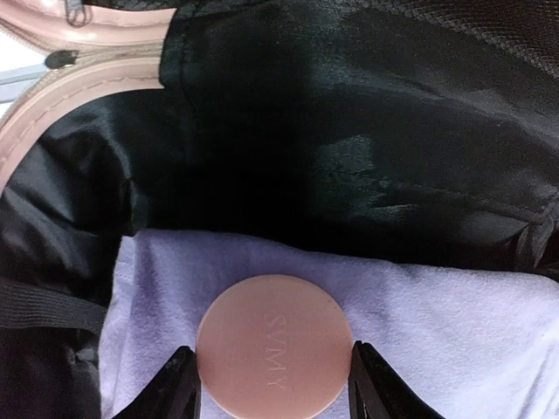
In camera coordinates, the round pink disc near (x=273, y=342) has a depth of 90 mm.
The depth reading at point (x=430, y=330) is 111 mm.
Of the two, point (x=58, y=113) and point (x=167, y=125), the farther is point (x=167, y=125).
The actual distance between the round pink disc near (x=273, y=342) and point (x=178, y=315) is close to 40 mm.
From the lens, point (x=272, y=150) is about 133 mm away.
